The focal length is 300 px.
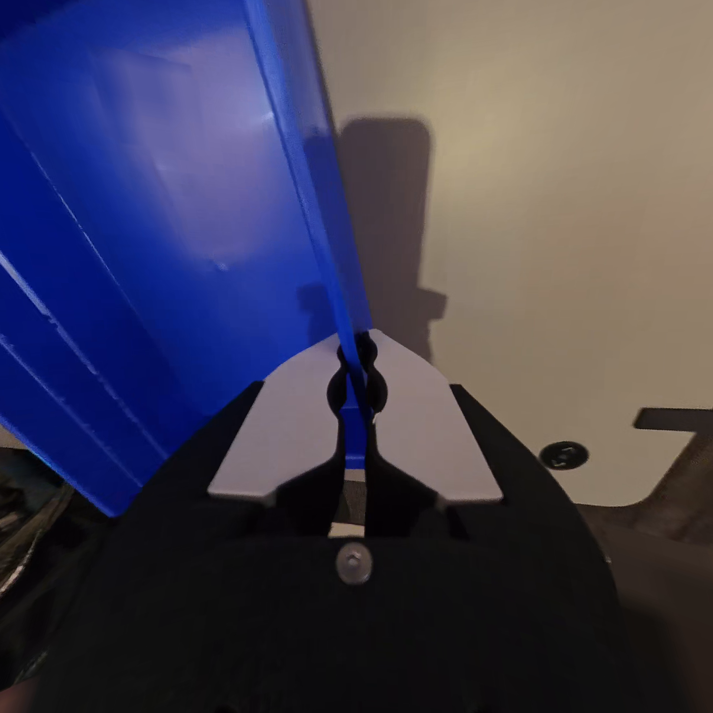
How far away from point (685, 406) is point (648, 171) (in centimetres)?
16.1

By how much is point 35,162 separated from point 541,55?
0.911 feet

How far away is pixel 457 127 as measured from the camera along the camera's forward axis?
0.468 feet

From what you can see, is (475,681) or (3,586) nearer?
(475,681)

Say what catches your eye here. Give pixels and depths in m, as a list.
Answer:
- blue bin [154,231]: 0.195 m

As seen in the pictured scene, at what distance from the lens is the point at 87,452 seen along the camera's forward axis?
0.662 feet

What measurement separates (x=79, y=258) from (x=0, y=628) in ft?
1.566

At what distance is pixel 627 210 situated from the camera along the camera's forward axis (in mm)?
149

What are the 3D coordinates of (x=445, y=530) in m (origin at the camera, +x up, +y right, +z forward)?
(-0.033, 0.017, 0.057)

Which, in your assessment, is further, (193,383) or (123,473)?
(193,383)

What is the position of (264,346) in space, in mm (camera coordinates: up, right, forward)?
(8, -71, 229)

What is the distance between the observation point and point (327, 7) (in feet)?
0.422

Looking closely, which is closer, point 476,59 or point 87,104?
point 476,59

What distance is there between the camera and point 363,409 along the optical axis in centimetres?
12.9

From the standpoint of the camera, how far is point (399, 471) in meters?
0.068

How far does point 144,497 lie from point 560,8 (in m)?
0.214

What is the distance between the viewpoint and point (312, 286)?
0.636ft

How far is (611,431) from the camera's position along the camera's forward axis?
0.735 feet
